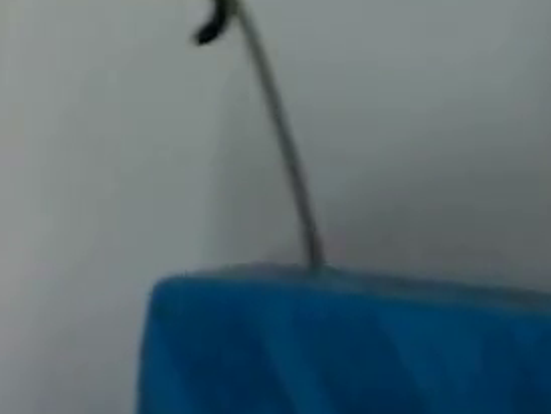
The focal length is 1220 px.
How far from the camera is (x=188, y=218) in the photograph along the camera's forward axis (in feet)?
0.51

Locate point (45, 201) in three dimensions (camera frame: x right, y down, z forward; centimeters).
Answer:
(-3.0, -0.1, 15.8)

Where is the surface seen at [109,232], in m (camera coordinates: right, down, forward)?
(-0.021, 0.003, 0.157)

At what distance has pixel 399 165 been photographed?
0.15m

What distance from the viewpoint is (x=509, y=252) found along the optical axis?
0.15 meters

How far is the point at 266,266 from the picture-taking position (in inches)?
5.98

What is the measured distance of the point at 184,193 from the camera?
0.16 metres

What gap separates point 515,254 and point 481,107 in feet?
0.06

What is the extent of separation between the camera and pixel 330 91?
15.3cm

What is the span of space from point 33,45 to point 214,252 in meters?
0.04

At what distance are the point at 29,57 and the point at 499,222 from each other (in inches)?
2.51

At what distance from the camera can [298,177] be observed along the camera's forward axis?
15.3 centimetres

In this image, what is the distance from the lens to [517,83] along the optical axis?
0.15 meters

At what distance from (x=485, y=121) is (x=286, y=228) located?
0.092 feet

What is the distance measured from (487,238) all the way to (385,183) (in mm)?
14

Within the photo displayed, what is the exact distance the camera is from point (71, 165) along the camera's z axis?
0.16m

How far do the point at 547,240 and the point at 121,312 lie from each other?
0.177ft

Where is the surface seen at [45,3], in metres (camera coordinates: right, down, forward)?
(-0.030, -0.027, 0.159)
